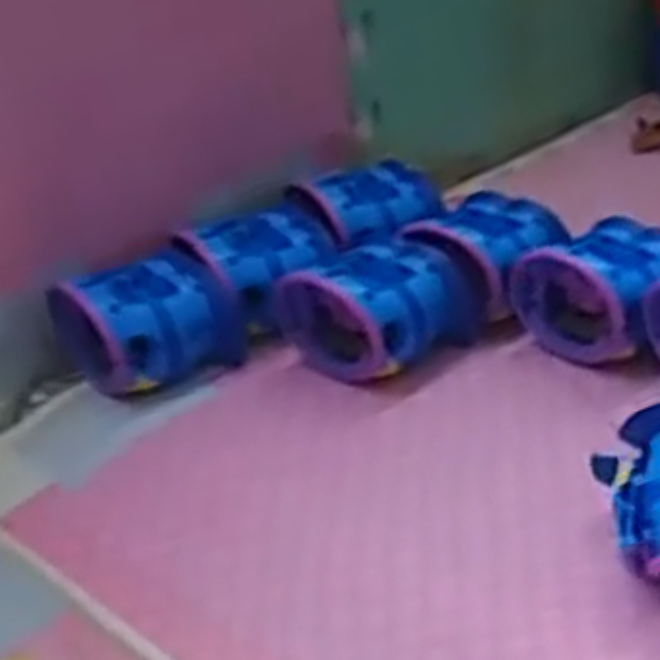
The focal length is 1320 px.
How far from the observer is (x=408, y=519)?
659 mm

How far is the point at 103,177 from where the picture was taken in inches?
34.81

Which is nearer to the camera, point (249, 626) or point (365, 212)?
point (249, 626)

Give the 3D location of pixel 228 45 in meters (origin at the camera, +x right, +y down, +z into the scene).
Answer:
(-0.066, -0.186, 0.884)

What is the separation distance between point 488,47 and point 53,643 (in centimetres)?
58.3

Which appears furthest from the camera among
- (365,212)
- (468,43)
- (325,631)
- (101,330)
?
(468,43)

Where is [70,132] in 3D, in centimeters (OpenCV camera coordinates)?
(-16.8, -12.7, 87.4)

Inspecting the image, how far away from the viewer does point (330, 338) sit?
0.783 meters

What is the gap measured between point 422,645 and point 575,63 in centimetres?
63.7

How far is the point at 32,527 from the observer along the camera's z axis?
0.713 meters

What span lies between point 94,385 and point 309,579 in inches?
9.02

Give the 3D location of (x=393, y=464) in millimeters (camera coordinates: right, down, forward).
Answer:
(34, 72, 700)

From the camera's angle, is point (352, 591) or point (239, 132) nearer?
point (352, 591)

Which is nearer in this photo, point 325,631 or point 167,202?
point 325,631

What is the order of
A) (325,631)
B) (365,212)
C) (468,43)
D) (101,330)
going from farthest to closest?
(468,43) → (365,212) → (101,330) → (325,631)

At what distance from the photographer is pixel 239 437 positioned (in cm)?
75.0

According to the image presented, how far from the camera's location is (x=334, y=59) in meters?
0.900

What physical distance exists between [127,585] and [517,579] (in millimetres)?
196

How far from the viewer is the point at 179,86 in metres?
0.885

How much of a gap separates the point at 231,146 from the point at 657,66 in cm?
41.1

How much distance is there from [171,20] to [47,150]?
0.116 m

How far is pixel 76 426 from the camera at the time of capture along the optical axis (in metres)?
0.784

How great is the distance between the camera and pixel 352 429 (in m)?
0.733
